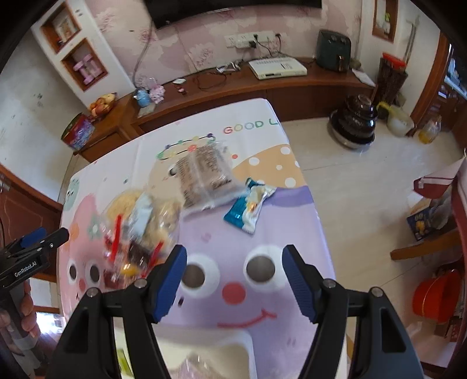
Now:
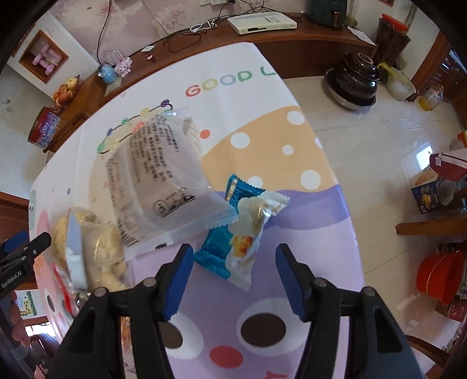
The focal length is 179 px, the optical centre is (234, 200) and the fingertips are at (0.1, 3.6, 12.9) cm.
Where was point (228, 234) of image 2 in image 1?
[245, 202]
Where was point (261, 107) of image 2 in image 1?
[267, 144]
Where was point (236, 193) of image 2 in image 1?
[250, 184]
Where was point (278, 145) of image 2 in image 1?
[274, 164]
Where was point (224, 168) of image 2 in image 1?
[244, 174]
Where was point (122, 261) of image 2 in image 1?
[174, 222]
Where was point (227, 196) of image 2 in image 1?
[245, 184]
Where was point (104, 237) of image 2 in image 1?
[168, 204]
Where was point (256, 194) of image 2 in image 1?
[260, 185]
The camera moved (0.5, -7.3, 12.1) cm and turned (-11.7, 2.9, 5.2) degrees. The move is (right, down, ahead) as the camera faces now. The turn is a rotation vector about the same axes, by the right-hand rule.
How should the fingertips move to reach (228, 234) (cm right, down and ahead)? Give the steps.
In image 1: (245, 202)
Lens distortion: small
With the camera's turn undone = (245, 202) rotated by (11.7, -2.9, -5.2) degrees = (234, 164)
Shift in y = 164 - 234 = -70 px
Pixels from centre = 164 - 200 = -36 px
Depth = (focal length · move down - pixels from centre · move ahead) / shift = (179 · (-7.3) - (-36) · 12.1) / (-70) = (-1306.7 - (-435.6)) / (-70) = -871.1 / (-70) = 12.4 cm
Right of the camera = (x - centre x) · depth / focal length = (228 - 234) · 12.4 / 179 = -0.4 cm
Down from the camera = (y - centre y) · depth / focal length = (234 - 200) · 12.4 / 179 = 2.4 cm
From the fingertips = (right, down, depth) - fingertips = (-0.4, 2.4, 12.4) - (0.1, 3.6, 12.9) = (-0.5, -1.2, -0.5) cm
Would the fingertips close on that exact spot? maybe
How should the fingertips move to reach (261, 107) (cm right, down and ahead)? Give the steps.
In image 1: (267, 144)
Lens distortion: too large to triangulate
Estimated depth ≈ 16.1 cm
Right of the camera ≈ 2.8 cm
Down from the camera ≈ -9.4 cm
From the fingertips = (right, down, depth) - fingertips = (2.8, -9.4, 16.1) - (0.1, 3.6, 12.9) = (2.7, -13.0, 3.2) cm
Would the fingertips close on that exact spot? no
